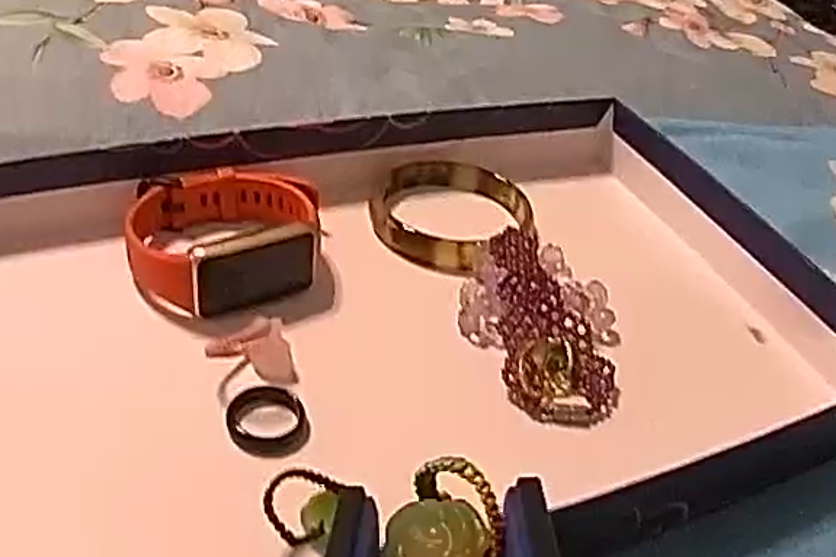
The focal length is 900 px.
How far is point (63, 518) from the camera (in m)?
0.209
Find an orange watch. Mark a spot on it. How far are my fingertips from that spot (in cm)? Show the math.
Where the fingertips would meet: at (433, 515), depth ≈ 13.1 cm
Orange watch: at (266, 259), depth ≈ 27.6 cm
Ahead = object depth - fingertip depth = 27.6 - 13.1 = 14.5 cm
Right of the fingertips ≈ -5.2 cm
Down from the fingertips ≈ -4.2 cm
Total distance = √(ahead² + right² + down²) = √(14.5² + (-5.2)² + (-4.2)²) = 16.0 cm
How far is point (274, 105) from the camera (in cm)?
53.2
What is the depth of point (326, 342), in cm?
27.8
